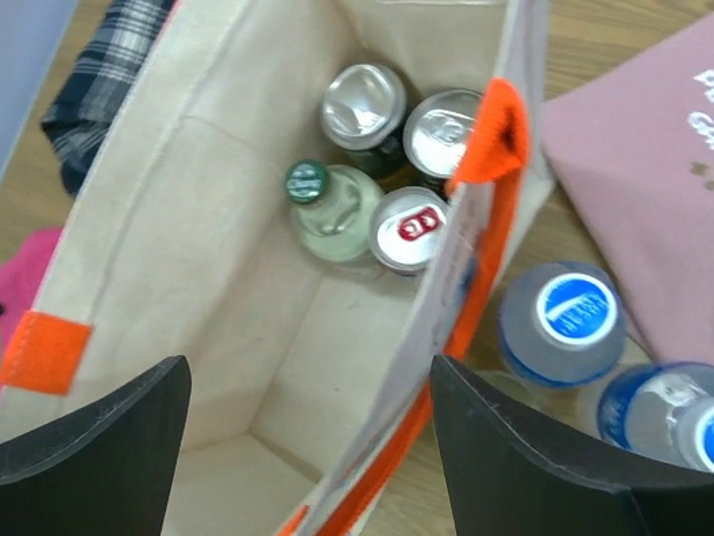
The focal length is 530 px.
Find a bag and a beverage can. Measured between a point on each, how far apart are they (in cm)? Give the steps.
Bag: pixel (180, 259), depth ~ 30.5 cm
Beverage can: pixel (408, 223), depth ~ 31.8 cm
Gap across the image ~ 13.5 cm
Depth gap = 31.8 - 30.5 = 1.3 cm
Straight-line distance = sqrt(gap across the image**2 + depth gap**2) = sqrt(13.5**2 + 1.3**2) = 13.6 cm
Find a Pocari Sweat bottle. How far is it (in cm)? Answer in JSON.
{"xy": [563, 331], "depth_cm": 21.4}
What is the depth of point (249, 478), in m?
0.387
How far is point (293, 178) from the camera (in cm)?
30.7
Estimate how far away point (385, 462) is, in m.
0.244
